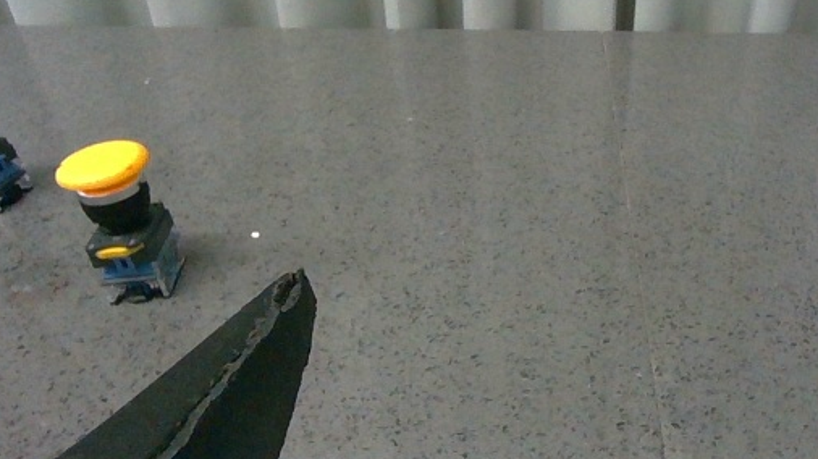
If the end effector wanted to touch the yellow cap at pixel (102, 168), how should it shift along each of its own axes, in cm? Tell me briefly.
Shift 19.2 cm left, 8.8 cm down and 17.3 cm forward.
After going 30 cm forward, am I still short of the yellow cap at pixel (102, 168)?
no
